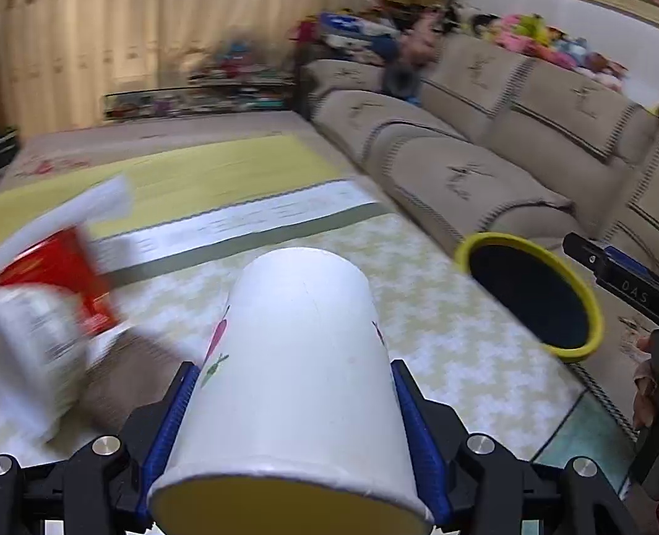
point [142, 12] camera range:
1.977 metres
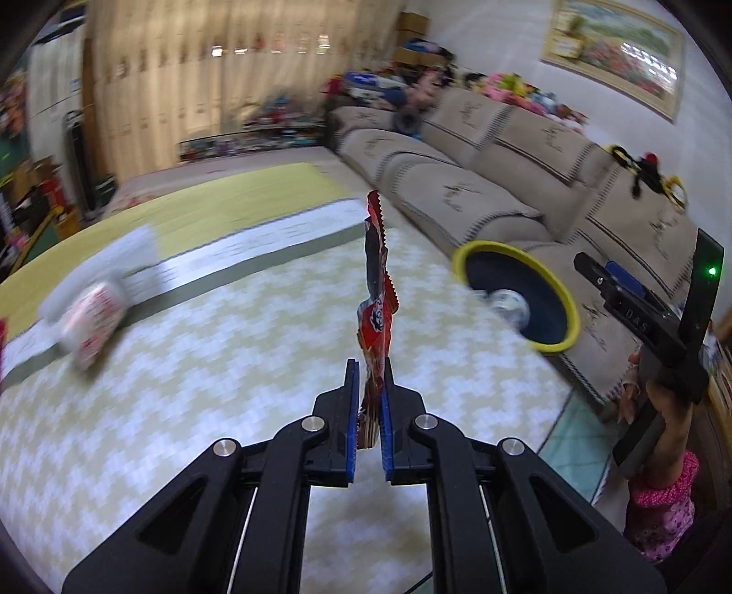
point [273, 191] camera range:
0.334 metres
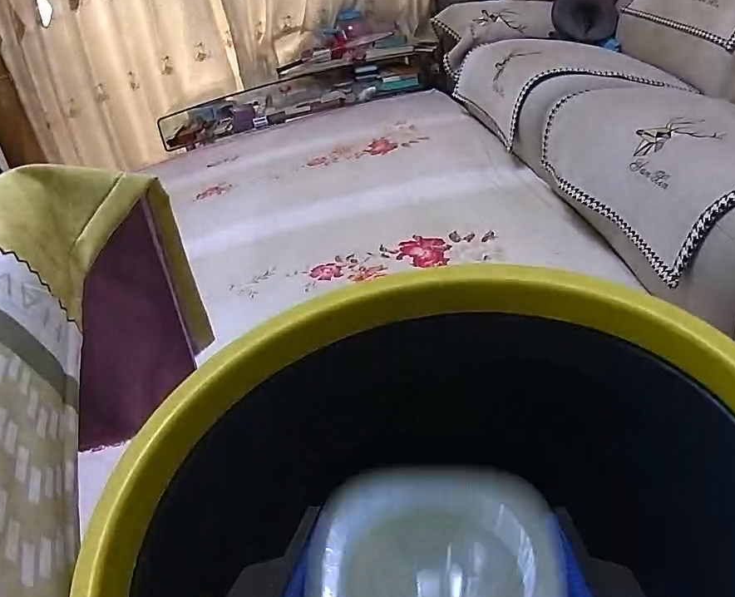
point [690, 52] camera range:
1.201 metres
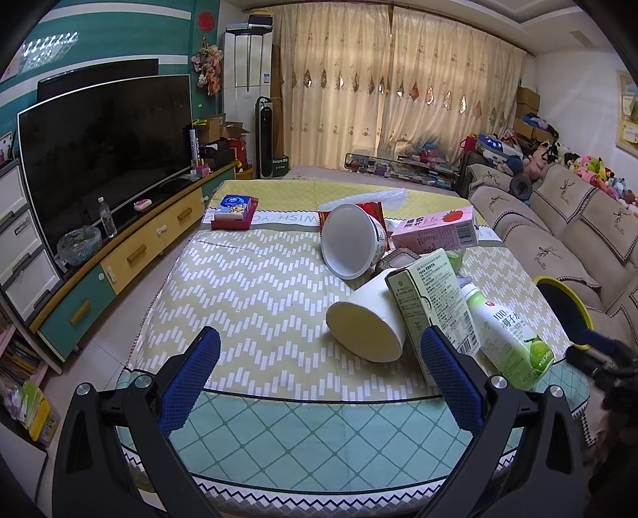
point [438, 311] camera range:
0.194 metres
